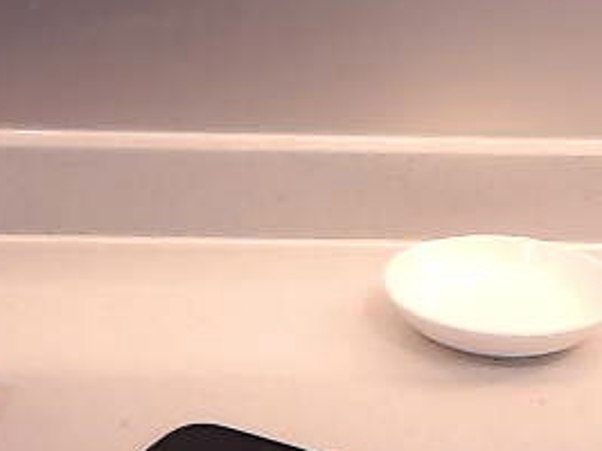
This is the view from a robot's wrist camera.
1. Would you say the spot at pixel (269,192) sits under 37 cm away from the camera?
No.
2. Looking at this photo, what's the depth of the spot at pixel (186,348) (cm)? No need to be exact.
43 cm or so.
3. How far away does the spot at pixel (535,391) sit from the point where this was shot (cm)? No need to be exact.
39 cm.
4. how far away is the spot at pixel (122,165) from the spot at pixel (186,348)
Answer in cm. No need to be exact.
~14 cm
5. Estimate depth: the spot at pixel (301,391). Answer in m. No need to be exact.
Looks like 0.39 m.
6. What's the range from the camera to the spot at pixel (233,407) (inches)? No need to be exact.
Maybe 15 in.
